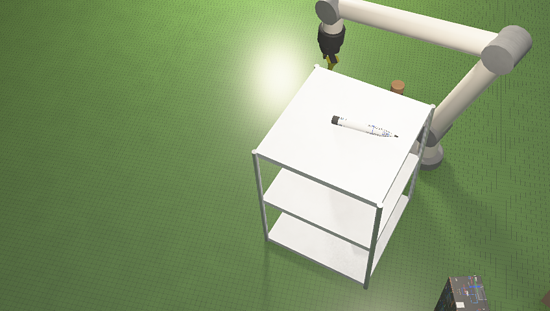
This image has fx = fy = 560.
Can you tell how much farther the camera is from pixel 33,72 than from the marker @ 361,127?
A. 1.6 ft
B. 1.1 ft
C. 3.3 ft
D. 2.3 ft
D. 2.3 ft
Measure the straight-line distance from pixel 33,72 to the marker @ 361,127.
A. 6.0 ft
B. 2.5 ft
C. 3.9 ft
C. 3.9 ft
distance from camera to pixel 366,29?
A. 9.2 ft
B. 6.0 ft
B. 6.0 ft
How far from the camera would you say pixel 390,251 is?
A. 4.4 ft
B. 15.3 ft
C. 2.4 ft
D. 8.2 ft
A. 4.4 ft
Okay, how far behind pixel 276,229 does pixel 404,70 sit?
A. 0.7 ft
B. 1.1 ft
B. 1.1 ft
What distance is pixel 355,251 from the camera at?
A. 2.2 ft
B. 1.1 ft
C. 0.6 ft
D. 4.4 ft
D. 4.4 ft
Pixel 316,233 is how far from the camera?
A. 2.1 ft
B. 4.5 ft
B. 4.5 ft
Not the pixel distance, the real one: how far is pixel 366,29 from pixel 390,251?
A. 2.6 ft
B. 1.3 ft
A. 2.6 ft
